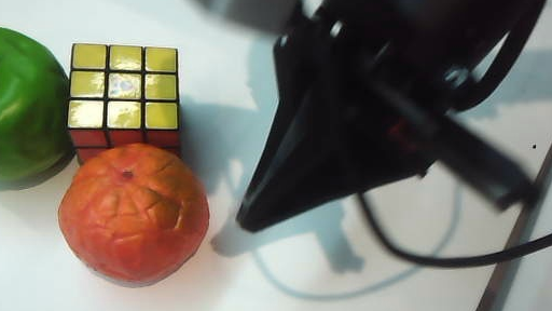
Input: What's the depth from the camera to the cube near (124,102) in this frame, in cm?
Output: 26.7 cm.
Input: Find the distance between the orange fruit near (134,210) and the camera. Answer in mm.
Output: 233 mm.
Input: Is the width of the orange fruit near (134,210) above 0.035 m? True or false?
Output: True.
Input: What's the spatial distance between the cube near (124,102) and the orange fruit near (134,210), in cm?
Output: 6.9 cm.
